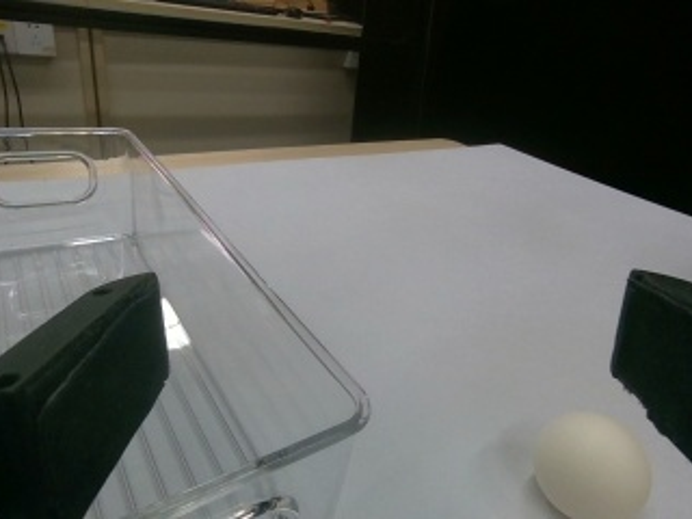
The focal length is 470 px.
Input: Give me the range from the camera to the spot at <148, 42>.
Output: 139.3 cm
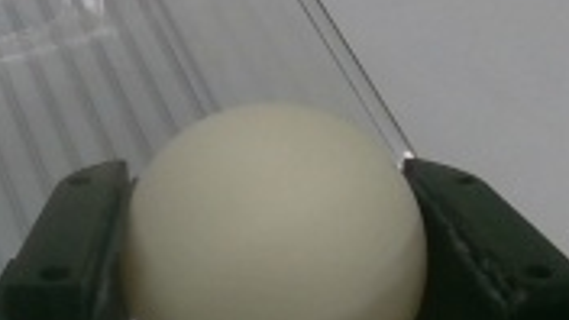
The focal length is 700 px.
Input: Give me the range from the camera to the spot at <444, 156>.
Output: 22.4 cm
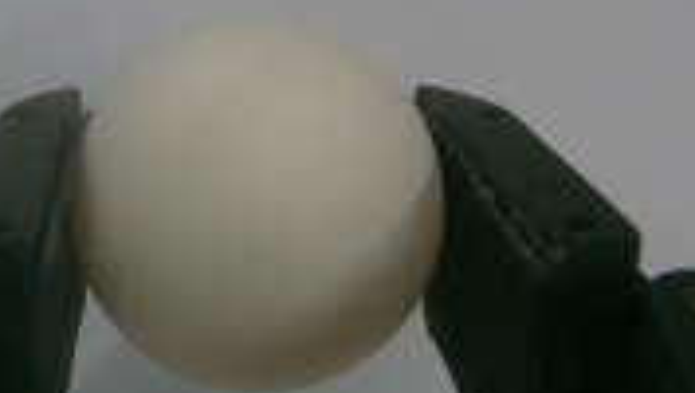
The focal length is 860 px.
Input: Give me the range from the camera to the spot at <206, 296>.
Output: 7.2 cm
